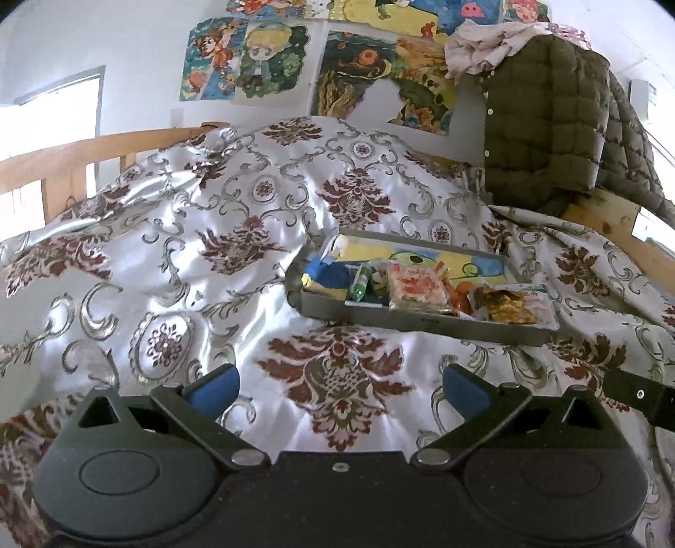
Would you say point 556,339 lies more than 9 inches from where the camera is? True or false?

true

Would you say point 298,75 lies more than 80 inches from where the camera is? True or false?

false

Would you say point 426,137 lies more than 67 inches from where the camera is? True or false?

false

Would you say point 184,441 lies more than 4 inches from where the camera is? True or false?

false

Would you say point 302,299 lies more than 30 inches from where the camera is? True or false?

false

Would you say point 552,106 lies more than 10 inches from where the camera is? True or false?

true

